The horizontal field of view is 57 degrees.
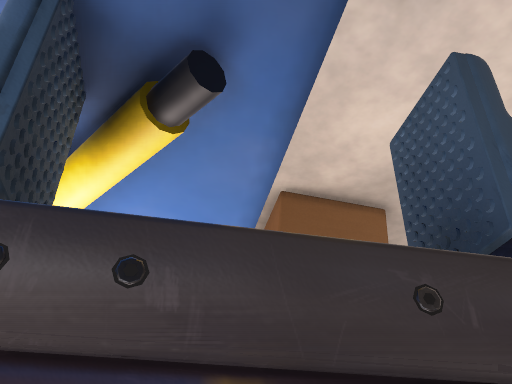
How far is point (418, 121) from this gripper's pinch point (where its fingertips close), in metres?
0.047

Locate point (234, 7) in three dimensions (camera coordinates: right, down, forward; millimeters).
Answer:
(-5, -42, 108)

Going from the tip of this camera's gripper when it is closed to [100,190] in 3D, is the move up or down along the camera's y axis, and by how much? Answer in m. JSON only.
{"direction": "down", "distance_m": 0.031}

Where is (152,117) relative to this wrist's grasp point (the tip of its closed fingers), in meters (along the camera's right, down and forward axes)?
(-0.027, 0.013, -0.007)

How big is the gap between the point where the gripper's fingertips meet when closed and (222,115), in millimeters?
17

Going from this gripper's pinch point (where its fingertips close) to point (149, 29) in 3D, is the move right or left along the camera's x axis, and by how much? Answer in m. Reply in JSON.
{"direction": "left", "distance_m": 0.026}

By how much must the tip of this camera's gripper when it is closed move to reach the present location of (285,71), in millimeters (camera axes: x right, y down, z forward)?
(7, 0, -5)

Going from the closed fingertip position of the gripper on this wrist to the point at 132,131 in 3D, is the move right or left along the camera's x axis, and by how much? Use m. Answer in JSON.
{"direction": "left", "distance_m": 0.033}

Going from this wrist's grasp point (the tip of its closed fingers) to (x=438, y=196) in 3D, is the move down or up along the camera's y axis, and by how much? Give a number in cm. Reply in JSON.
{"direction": "down", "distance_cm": 3.3}

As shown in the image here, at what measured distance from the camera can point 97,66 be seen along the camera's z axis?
0.411 ft

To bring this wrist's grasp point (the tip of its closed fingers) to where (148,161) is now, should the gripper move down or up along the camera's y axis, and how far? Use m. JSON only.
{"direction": "down", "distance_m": 0.021}

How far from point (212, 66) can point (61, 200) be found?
2.89 inches

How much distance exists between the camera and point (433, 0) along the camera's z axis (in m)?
0.908

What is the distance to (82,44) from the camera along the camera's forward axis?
0.120 m

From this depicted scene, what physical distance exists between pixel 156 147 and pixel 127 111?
12 millimetres

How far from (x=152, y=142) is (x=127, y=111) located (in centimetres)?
1.0

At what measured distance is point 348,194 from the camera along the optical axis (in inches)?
57.63

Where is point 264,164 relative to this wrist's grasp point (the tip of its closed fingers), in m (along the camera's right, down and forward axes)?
(0.002, 0.023, 0.029)

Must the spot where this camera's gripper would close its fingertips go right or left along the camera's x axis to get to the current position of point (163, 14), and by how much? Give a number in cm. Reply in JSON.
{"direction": "left", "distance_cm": 2.2}

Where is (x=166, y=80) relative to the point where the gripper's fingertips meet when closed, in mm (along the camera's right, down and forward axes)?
(-22, 4, -12)
